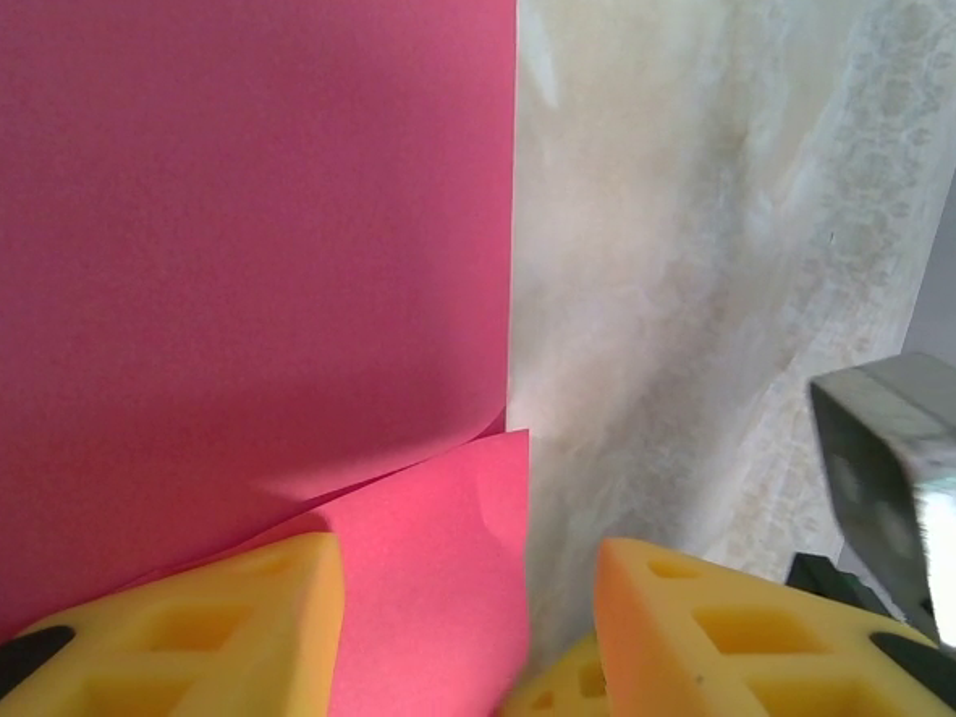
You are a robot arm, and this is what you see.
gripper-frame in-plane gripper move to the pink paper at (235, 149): left by 0.026 m / up by 0.060 m
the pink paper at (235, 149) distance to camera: 0.069 m
